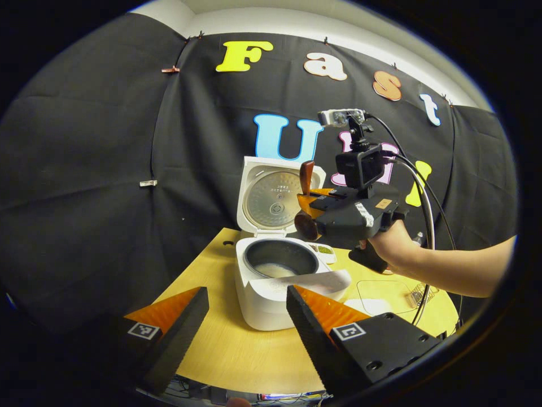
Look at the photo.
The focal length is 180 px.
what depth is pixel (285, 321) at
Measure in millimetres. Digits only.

321

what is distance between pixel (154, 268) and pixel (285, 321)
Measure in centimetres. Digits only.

90.4

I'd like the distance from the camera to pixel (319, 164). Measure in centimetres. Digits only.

83.3

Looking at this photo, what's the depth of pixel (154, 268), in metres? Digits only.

0.845

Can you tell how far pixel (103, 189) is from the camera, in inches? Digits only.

18.9

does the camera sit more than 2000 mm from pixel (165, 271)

no

